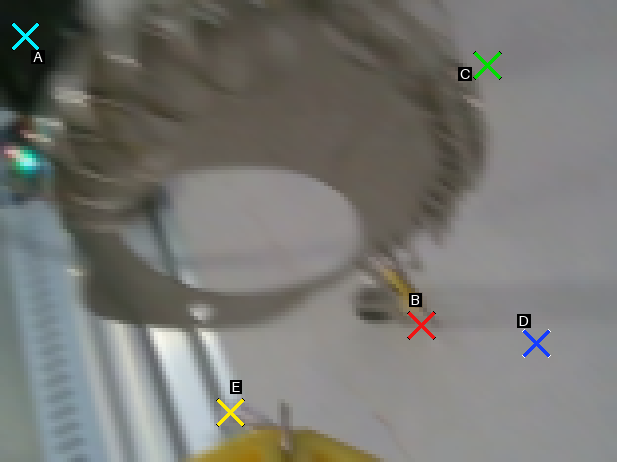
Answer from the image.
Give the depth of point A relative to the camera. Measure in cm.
I'd say 31.8 centimeters.
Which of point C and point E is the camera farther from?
That would be point C.
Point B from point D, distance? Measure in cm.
That's roughly 6.0 centimeters.
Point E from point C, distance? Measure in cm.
Roughly 28.0 centimeters.
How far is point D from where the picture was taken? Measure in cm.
29.2 centimeters.
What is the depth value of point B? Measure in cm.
Its depth is about 30.9 centimeters.
